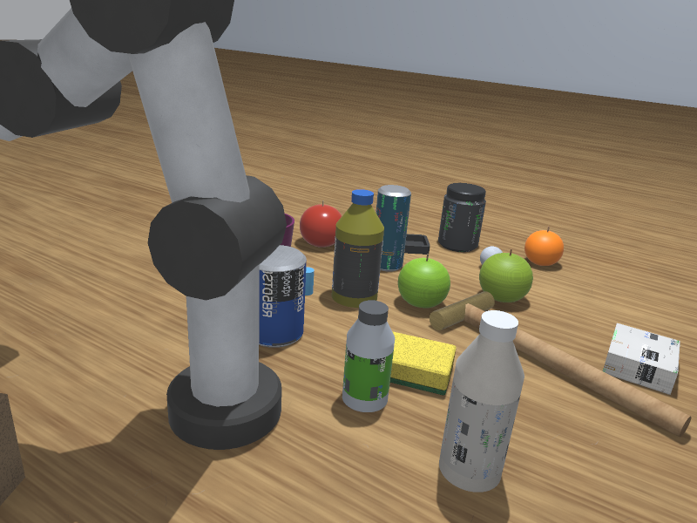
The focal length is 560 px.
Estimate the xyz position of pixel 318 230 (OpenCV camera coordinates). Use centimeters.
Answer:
(-5.1, -5.3, 96.0)

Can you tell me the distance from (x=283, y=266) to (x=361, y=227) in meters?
0.151

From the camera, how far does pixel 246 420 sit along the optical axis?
524 mm

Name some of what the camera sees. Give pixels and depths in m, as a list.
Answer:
- bottle (357, 252): 0.771 m
- can (394, 224): 0.889 m
- jar (462, 217): 0.994 m

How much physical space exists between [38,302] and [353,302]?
0.426 metres

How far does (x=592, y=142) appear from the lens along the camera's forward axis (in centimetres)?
212.0

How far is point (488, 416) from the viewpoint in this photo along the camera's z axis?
471mm

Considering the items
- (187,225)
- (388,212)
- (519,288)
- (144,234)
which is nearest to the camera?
(187,225)

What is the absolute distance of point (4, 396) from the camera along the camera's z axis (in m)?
0.447

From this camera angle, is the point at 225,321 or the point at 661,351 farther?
the point at 661,351

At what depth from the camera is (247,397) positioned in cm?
54.6

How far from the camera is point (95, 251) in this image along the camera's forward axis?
92.0 cm

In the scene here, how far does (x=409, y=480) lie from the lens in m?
0.512

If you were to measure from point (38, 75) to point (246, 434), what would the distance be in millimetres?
377

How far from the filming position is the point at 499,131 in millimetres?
2206

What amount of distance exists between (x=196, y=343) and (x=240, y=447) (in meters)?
0.111

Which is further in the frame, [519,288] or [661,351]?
[519,288]

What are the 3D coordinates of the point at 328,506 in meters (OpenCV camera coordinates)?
(-0.017, 0.208, 0.479)
